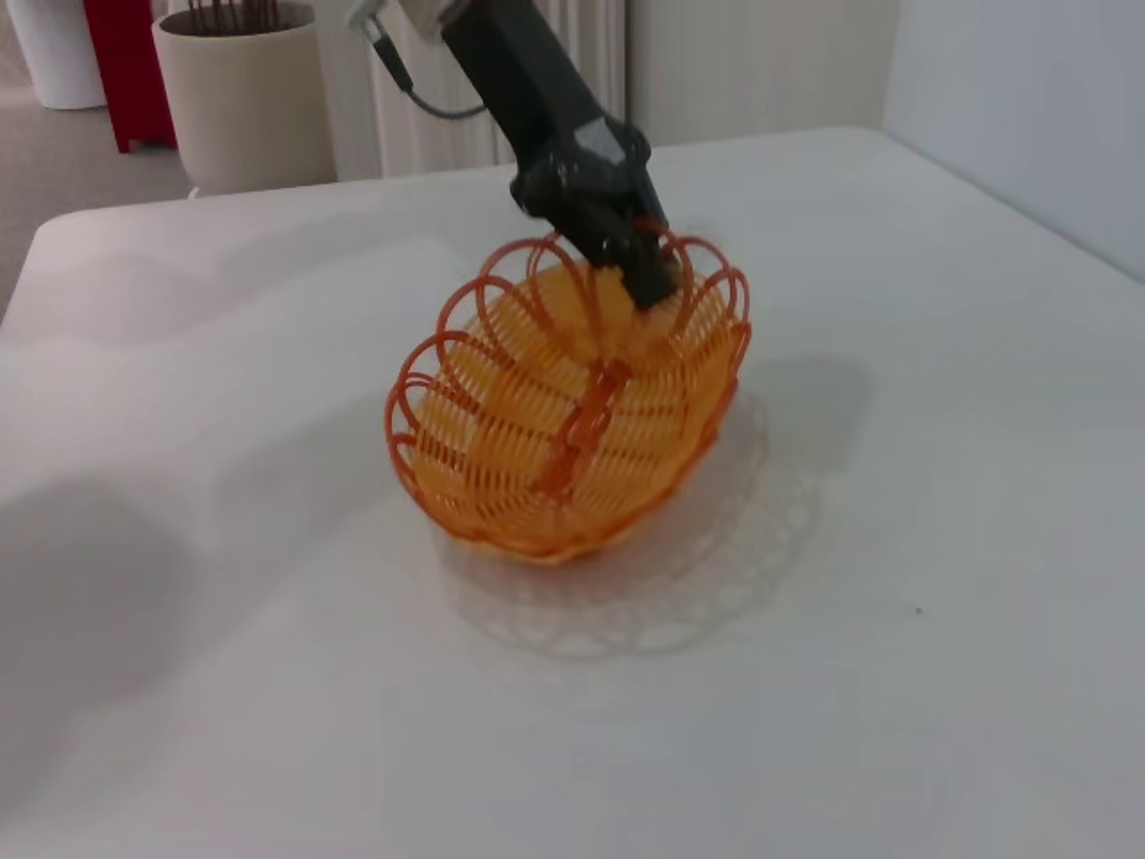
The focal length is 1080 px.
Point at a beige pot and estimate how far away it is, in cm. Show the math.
Pixel: (242, 90)
Edges: (168, 102), (323, 83)
Apparent span = √((323 - 168)² + (102 - 83)²) = 156 px
Physical span ≈ 29.7 cm
Distance = focal length × physical span / apparent span = 1080 × 29.7 / 156 = 205.6 cm
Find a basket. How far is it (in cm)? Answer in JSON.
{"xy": [575, 414], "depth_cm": 43.8}
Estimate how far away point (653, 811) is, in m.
0.30
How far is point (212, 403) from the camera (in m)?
0.50
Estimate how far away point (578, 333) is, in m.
0.46
